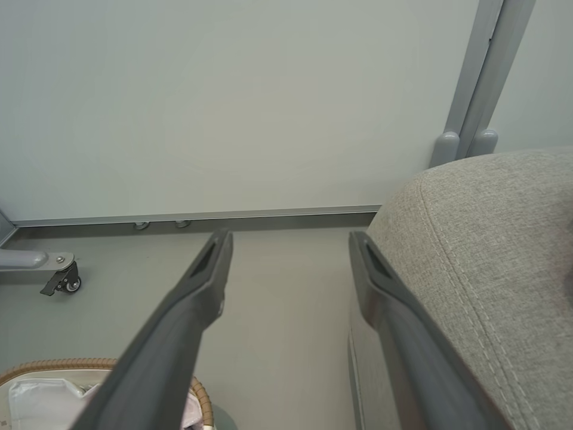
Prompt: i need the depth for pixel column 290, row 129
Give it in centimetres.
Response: 50.5 centimetres.

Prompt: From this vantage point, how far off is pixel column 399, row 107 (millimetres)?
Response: 480 millimetres.

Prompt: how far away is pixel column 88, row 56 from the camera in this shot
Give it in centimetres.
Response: 42.4 centimetres.

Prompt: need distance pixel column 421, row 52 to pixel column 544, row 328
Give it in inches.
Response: 16.3 inches.

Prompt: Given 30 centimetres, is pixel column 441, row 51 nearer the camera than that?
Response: No.

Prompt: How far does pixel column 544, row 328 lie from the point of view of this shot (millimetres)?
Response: 144 millimetres.

